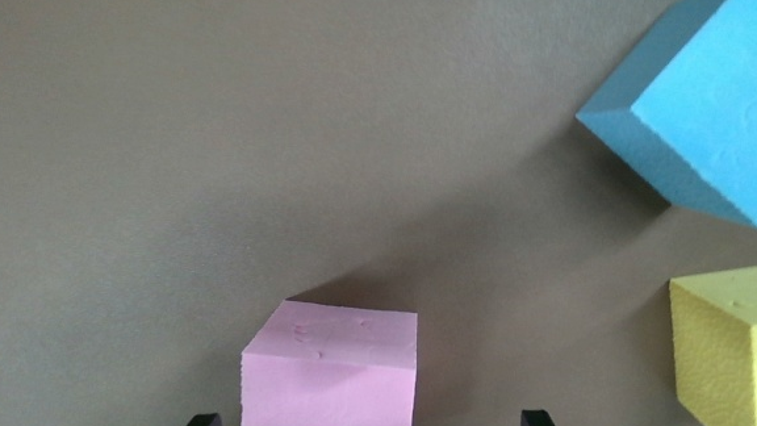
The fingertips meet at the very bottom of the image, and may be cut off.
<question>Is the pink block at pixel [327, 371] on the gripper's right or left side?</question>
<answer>Left.</answer>
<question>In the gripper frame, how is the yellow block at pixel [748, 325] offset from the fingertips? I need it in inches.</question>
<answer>5.2 inches right, then 1.1 inches up, then 0.6 inches forward.</answer>
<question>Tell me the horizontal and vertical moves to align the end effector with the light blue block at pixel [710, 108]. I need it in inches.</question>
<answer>4.2 inches right, then 3.9 inches up.</answer>
